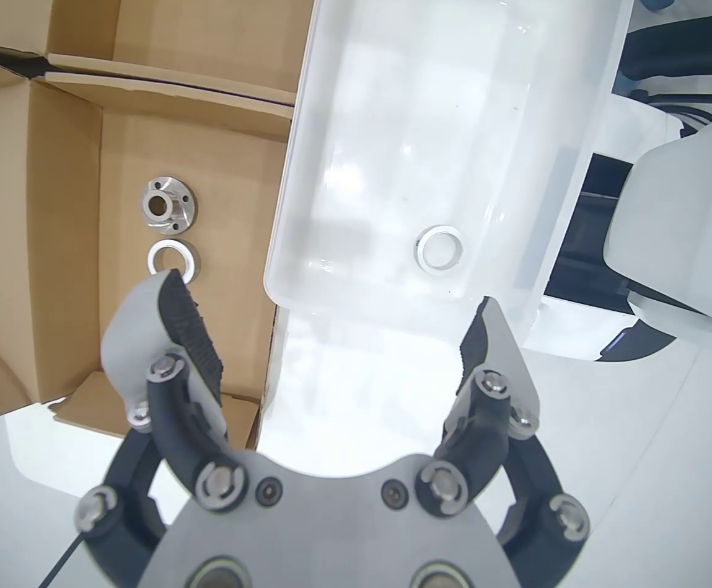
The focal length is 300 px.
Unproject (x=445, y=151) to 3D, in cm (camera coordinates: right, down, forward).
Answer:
(8.5, -13.4, 28.0)

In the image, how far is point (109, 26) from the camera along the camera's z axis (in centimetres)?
22.8

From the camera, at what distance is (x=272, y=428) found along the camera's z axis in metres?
0.346

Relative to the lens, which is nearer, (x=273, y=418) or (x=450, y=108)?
(x=450, y=108)

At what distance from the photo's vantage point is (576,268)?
68.4cm

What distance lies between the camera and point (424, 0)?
244 mm

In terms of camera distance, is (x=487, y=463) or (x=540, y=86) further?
(x=540, y=86)

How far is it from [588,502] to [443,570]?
1908mm

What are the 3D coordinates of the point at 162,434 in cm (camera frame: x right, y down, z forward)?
(-4.5, 3.3, 6.5)

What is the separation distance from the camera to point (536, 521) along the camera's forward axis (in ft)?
0.214

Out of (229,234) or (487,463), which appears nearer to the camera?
(487,463)

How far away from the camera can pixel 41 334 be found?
25.5 centimetres

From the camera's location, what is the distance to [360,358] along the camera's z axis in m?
0.331

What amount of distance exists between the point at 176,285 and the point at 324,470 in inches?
14.18

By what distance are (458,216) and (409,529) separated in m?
0.285

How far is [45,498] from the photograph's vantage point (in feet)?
4.171

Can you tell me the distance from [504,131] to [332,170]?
165 millimetres
